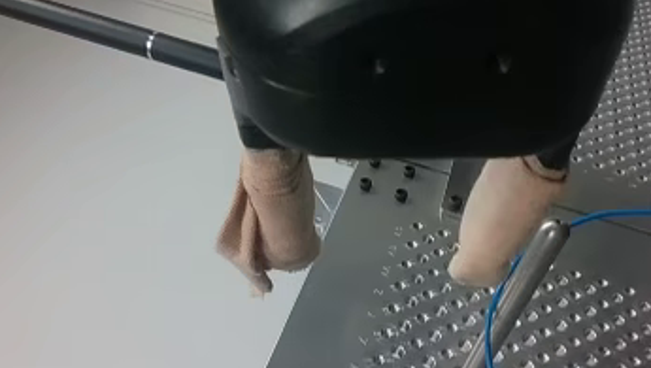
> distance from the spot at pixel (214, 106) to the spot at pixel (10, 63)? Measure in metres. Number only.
0.59
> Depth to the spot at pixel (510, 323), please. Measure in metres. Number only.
0.26
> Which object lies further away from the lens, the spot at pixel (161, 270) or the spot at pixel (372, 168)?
spot at pixel (161, 270)
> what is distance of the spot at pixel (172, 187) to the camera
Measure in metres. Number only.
1.43
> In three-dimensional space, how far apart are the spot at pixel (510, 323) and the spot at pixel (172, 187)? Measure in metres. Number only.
1.26
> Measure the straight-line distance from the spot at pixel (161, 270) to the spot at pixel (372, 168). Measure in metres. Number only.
0.90
